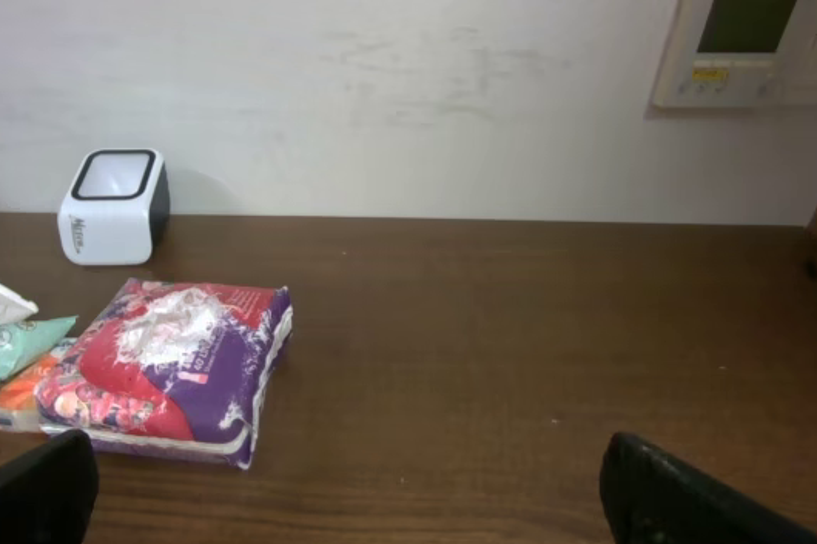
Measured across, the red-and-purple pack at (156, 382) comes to five inches.
